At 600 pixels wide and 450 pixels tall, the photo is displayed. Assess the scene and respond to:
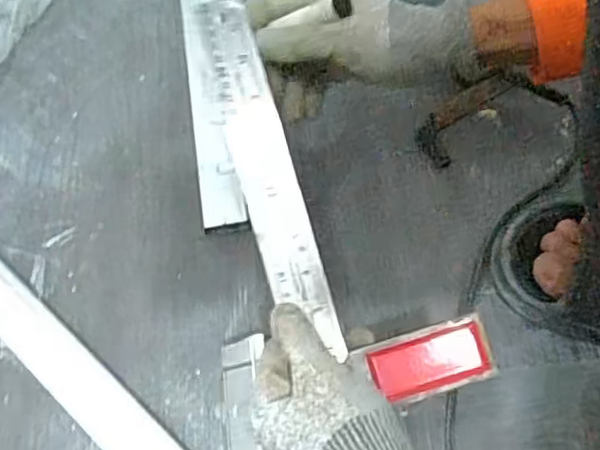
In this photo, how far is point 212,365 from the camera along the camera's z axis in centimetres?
55.0

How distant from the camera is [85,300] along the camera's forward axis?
0.57 meters

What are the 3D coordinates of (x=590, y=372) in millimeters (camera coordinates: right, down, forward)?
(236, 120, 534)

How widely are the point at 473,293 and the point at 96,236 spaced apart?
32.9cm

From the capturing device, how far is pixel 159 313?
0.56m

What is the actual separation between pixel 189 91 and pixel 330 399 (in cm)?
39.5

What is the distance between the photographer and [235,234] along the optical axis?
585 mm

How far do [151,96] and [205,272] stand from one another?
19.0cm

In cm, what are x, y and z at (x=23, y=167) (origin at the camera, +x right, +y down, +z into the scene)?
(-24.9, -5.3, 61.9)

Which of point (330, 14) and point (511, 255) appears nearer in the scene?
point (330, 14)

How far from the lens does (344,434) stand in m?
0.36

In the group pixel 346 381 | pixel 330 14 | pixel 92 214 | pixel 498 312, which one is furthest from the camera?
pixel 92 214

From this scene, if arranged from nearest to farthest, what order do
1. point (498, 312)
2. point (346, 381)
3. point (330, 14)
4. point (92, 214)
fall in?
point (346, 381) < point (330, 14) < point (498, 312) < point (92, 214)

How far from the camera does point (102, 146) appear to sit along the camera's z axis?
0.62 meters

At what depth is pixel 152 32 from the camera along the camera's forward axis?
67.9 cm

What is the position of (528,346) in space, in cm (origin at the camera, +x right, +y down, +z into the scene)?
(18.7, 10.0, 54.1)

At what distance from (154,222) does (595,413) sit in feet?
1.32

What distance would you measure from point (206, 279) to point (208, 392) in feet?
0.30

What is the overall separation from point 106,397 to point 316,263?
211mm

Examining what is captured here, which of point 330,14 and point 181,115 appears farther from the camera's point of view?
point 181,115

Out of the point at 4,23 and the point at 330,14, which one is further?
the point at 4,23

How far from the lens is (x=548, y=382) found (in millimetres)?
536

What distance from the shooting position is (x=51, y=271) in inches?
22.90
